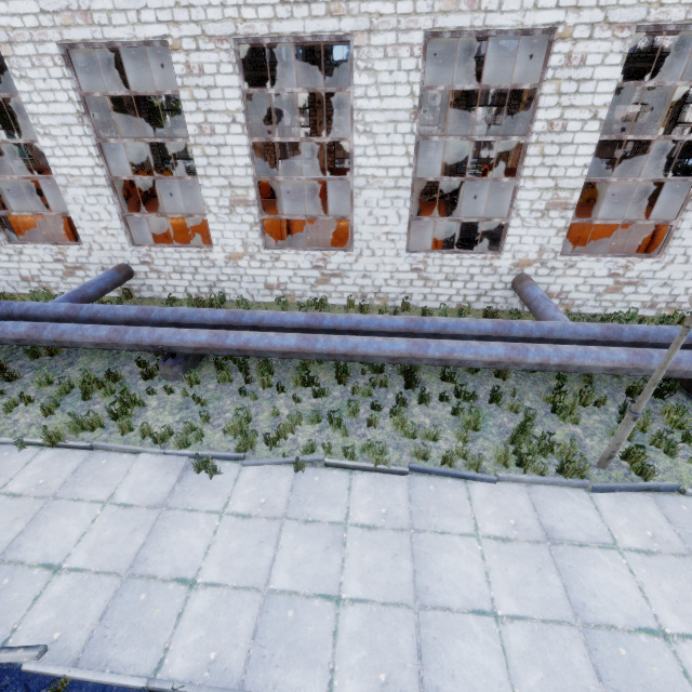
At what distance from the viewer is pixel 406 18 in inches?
305

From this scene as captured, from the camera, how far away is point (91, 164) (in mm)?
10094

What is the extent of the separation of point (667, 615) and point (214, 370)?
9.04 metres

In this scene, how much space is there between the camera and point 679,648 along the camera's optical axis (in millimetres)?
4113

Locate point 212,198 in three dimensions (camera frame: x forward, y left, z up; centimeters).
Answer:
(1029, 397, 439)

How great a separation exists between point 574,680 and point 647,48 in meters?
58.2

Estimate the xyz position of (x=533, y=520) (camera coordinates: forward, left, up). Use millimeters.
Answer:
(5426, -2942, -2738)

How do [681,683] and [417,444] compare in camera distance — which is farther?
[417,444]

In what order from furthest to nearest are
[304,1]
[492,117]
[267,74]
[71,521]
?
1. [492,117]
2. [267,74]
3. [304,1]
4. [71,521]

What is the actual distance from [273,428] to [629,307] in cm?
1119

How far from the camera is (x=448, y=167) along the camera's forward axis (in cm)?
2456

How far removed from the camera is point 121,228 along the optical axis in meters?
11.1

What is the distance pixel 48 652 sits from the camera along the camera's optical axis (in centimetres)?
413

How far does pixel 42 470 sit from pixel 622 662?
29.9 feet

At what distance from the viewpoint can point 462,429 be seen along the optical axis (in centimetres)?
702

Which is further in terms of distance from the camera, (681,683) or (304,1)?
(304,1)

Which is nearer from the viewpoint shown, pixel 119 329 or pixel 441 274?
pixel 119 329

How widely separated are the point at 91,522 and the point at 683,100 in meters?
34.3

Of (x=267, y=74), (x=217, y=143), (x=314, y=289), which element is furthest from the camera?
(x=267, y=74)

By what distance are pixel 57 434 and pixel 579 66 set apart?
1347 cm

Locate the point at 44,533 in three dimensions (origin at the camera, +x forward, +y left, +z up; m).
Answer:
(5.33, 4.64, -2.89)

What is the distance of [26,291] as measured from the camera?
1275cm

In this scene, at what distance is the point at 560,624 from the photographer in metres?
4.32
